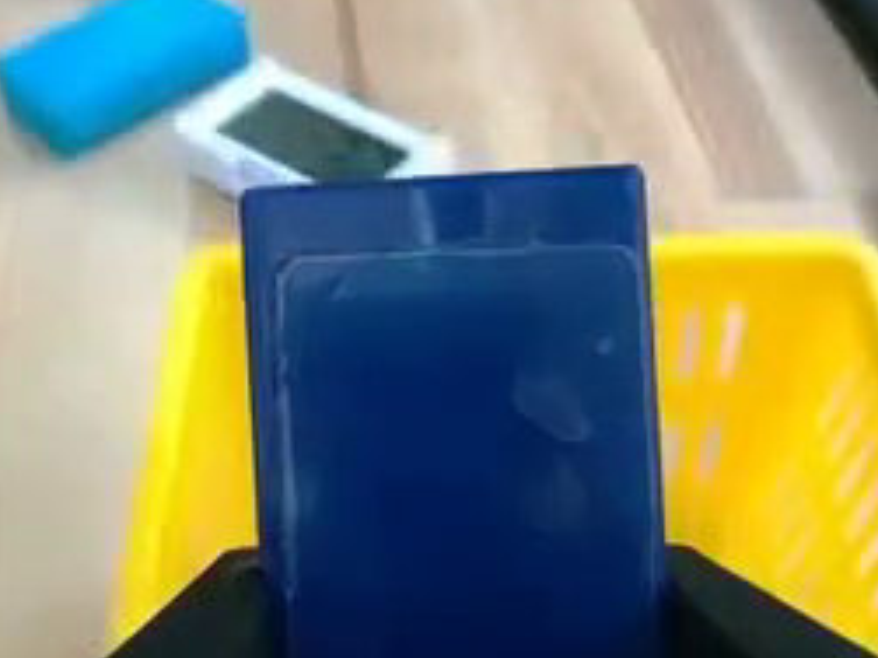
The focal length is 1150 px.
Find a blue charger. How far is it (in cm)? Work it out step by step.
Pixel: (155, 43)
Opposite edges: (11, 118), (233, 7)
Span in the image = sqrt((233 - 11)^2 + (118 - 7)^2) = 248 px
True span: about 6.8 cm
Distance from the camera = focal length * true span / span in the image = 1150 * 6.8 / 248 = 31.5 cm
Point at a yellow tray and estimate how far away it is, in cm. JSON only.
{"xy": [823, 498], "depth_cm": 18.8}
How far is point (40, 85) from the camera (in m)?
0.30
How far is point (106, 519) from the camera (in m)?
0.23
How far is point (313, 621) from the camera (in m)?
0.10
